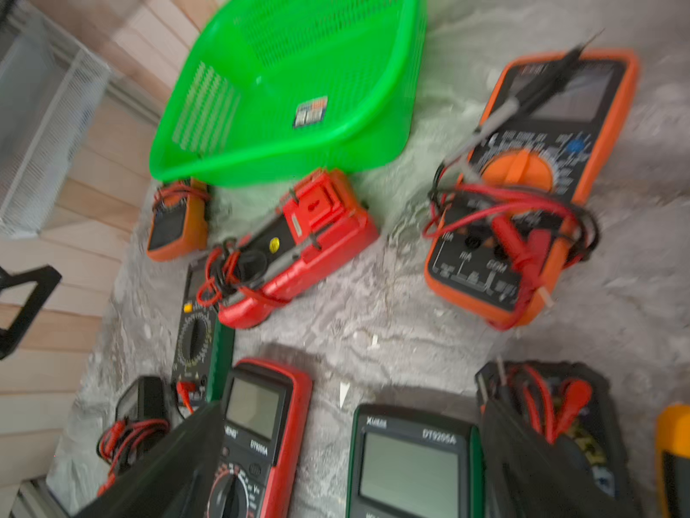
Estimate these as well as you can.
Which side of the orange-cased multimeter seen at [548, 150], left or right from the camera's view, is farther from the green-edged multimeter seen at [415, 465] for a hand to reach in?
right
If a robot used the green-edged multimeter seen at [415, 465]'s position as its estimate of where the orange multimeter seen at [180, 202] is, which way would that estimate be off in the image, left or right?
right
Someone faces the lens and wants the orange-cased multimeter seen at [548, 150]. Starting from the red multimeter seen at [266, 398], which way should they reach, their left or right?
left
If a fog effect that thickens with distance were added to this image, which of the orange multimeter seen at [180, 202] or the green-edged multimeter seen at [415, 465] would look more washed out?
the orange multimeter
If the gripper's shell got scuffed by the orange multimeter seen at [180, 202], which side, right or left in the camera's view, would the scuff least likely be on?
right
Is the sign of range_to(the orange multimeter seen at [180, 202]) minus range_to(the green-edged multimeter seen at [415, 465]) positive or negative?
positive
